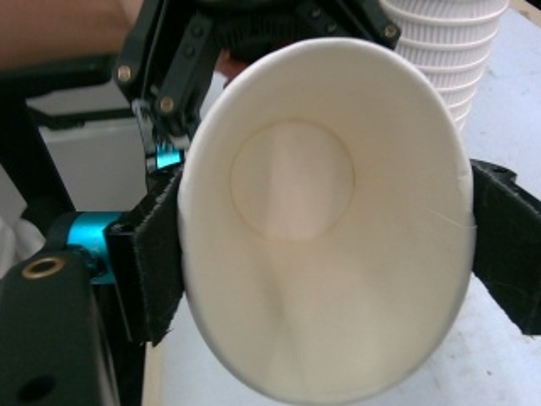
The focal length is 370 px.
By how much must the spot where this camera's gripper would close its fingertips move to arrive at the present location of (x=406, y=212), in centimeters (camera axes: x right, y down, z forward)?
(2.4, -0.4, -0.2)

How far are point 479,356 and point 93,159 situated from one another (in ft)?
4.47

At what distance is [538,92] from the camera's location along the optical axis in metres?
0.39

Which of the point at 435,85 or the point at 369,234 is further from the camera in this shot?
the point at 435,85

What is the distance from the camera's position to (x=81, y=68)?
0.39 metres

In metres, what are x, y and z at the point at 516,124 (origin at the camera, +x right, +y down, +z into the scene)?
(0.255, -0.082, 0.361)

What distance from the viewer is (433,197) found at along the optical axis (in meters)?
0.10

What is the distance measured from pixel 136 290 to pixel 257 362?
38 millimetres

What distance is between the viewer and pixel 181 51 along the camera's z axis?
0.15m

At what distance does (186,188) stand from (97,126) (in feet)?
5.07

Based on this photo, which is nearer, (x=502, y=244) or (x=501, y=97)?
(x=502, y=244)

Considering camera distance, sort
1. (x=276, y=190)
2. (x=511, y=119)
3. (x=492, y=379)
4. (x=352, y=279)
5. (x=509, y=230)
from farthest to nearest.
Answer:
(x=511, y=119)
(x=492, y=379)
(x=276, y=190)
(x=352, y=279)
(x=509, y=230)

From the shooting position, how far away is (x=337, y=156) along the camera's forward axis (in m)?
0.13

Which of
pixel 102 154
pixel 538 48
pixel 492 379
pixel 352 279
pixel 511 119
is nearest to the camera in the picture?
pixel 352 279

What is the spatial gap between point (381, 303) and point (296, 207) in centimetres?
5.0

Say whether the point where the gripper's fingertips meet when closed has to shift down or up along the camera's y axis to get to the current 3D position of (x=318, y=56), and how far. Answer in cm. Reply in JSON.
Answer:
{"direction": "up", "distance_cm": 4.1}

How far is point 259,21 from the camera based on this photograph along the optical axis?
6.42 inches

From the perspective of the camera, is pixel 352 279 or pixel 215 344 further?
pixel 352 279

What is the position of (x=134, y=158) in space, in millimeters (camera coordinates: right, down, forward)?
(-471, -157, 1317)

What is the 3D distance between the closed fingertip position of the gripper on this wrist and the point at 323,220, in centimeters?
3.2

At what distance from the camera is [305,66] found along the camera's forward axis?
0.294 ft

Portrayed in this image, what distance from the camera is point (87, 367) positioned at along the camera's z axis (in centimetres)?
5.0

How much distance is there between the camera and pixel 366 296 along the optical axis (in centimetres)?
11.4

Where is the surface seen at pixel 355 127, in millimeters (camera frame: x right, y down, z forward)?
(27, -23, 113)

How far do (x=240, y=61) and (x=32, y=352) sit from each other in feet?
0.52

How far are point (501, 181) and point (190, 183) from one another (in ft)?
0.24

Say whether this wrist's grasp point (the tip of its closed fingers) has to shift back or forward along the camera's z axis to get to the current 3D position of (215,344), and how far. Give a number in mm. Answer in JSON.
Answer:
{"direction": "back", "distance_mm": 22}
